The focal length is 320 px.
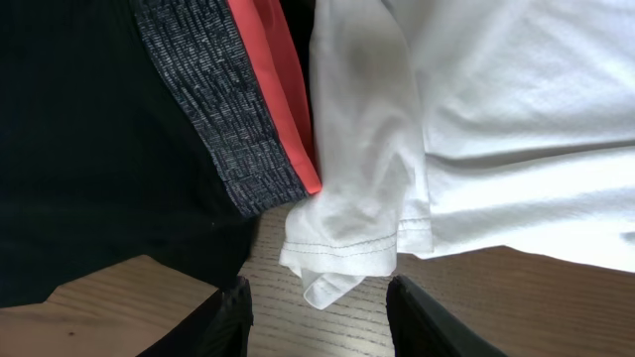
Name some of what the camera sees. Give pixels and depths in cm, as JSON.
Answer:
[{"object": "white sleeve hem", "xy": [344, 251], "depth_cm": 17.0}]

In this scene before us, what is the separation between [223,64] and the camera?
4.91 inches

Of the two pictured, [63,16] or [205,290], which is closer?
[63,16]

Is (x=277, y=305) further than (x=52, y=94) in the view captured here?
Yes

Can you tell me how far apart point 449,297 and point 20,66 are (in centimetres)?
25.0

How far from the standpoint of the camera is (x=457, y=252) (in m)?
0.208

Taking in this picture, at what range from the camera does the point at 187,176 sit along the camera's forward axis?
0.151 metres

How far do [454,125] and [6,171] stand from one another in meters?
0.220

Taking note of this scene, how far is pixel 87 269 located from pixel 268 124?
0.118 metres

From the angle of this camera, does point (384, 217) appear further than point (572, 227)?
No

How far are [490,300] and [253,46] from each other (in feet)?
0.686

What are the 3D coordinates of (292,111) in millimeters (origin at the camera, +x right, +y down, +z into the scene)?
(-15, -35, 167)

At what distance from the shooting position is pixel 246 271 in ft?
0.749

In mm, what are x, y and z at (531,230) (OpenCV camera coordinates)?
(132, 32, 200)

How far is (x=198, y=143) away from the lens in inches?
5.77

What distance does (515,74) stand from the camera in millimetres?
189

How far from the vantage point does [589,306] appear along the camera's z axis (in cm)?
20.3

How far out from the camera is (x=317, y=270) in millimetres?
181
